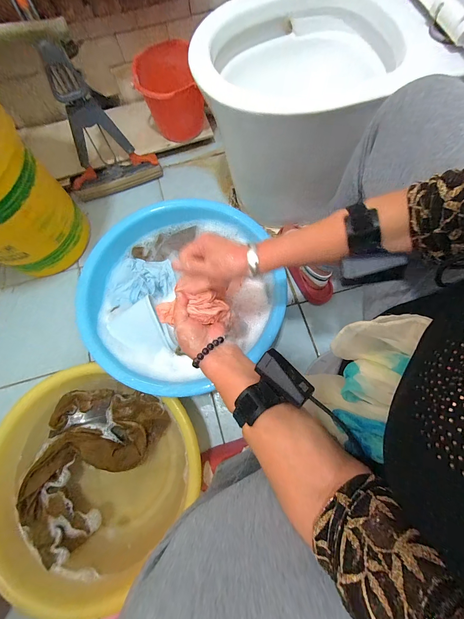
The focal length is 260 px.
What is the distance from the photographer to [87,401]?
0.59 metres

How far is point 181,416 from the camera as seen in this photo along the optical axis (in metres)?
0.55

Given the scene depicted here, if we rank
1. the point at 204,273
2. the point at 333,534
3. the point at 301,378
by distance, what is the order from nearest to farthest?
the point at 333,534, the point at 301,378, the point at 204,273

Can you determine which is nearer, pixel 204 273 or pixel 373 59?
pixel 204 273

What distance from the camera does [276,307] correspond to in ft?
1.82

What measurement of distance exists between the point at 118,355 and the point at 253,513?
1.299 feet

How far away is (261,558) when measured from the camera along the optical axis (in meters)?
0.23

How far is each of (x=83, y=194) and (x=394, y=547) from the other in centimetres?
103.2

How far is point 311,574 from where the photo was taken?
226mm

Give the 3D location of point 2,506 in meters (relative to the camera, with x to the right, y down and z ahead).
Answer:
(-0.450, 0.385, 0.506)

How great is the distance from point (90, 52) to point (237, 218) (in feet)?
2.34

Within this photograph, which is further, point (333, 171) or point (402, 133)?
point (333, 171)

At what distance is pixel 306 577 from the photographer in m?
0.22

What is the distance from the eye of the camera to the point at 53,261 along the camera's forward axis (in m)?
0.73

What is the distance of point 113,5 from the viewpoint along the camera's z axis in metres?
0.62

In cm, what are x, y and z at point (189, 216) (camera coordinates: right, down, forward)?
(-10.6, -23.3, 64.3)

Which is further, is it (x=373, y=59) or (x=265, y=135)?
(x=373, y=59)

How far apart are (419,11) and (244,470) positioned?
2.929 ft

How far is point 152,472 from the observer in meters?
0.59

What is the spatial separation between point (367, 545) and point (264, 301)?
1.402 ft

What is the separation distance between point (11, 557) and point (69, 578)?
114 millimetres

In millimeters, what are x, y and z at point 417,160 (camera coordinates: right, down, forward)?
(235, -189, 327)

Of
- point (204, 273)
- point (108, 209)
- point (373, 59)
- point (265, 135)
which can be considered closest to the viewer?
point (204, 273)
